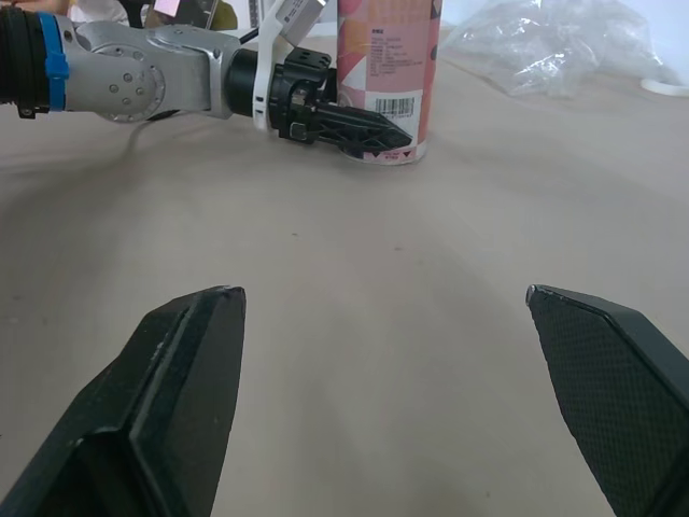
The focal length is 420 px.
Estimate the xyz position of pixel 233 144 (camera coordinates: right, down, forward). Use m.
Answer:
(-0.090, -0.091, 0.333)

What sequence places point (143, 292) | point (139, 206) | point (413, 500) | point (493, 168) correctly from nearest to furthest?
point (413, 500)
point (143, 292)
point (139, 206)
point (493, 168)

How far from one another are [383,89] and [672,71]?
43.7 cm

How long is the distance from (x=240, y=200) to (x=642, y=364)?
0.238 metres

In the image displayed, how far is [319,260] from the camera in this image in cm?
22.0

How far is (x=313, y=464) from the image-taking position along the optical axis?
0.429 ft

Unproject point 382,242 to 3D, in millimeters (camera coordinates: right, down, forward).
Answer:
(20, -10, 236)

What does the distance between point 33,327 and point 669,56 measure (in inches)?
26.29

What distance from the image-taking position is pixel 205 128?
13.97 inches

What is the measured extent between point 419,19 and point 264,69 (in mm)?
110

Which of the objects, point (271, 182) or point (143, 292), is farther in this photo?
point (271, 182)

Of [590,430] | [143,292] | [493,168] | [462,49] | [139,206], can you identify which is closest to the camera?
[590,430]

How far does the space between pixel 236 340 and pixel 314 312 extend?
0.325 ft

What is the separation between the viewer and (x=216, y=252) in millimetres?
221

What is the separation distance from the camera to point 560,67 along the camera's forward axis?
47.8 cm

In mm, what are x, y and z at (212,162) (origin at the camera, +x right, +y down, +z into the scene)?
(-98, -72, 308)

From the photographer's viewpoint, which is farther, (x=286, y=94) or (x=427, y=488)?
(x=286, y=94)

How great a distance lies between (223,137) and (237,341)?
28.9cm

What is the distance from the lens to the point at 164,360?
6.2 cm

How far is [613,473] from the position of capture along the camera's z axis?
0.071 meters

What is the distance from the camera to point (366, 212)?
263 millimetres

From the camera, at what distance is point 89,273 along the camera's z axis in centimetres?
20.4

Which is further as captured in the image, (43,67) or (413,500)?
(43,67)
